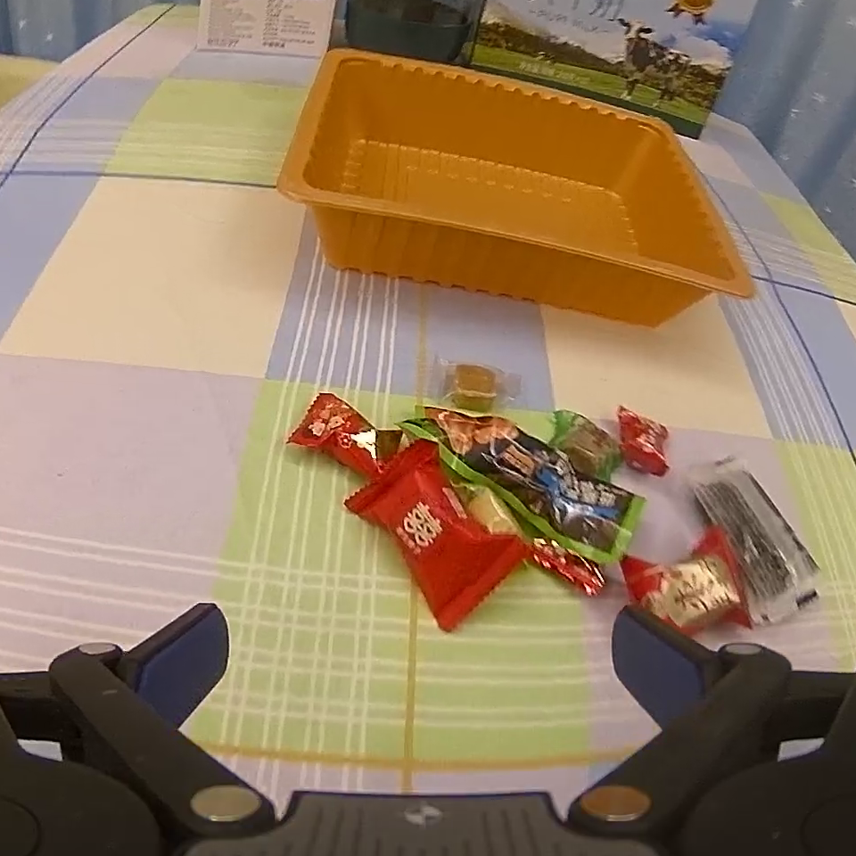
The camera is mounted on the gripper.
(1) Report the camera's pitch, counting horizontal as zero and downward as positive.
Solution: 50°
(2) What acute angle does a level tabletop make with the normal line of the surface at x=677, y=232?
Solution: 14°
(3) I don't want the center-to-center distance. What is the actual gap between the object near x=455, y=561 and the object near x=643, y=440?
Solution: 3.9 in
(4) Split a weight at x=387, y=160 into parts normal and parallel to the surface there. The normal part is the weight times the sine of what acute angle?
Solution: 86°
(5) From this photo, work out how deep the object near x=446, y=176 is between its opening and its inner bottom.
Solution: 2.6 in
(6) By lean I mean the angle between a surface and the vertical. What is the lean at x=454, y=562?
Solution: 33°
